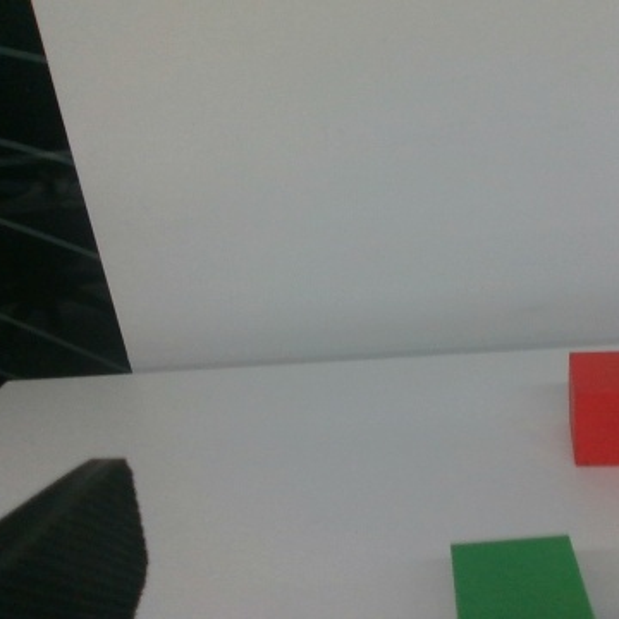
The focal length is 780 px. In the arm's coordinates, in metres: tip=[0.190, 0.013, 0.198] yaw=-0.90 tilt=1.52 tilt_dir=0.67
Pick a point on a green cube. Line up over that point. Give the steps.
Green cube: at (516, 578)
Spot straight below the gripper: below the picture
Gap right in the picture ≈ 0.026 m
Gap up in the picture ≈ 0.135 m
Picture right, in the arm's axes = (cos(yaw), sin(yaw)) = (cos(-0.90), sin(-0.90)) = (0.622, -0.783)
Picture up, in the arm's axes = (-sin(yaw), cos(yaw)) = (0.783, 0.622)
Move = gap right · picture right + gap up · picture up = 0.026 · (0.622, -0.783) + 0.135 · (0.783, 0.622) = (0.122, 0.064) m
Target = tip + move = (0.190, 0.013) + (0.122, 0.064) = (0.312, 0.077) m
Distance to move = √(0.122² + 0.064²) = 0.138 m
Lined up already (within 0.02 m)? 0.138 ≥ 0.02, so no
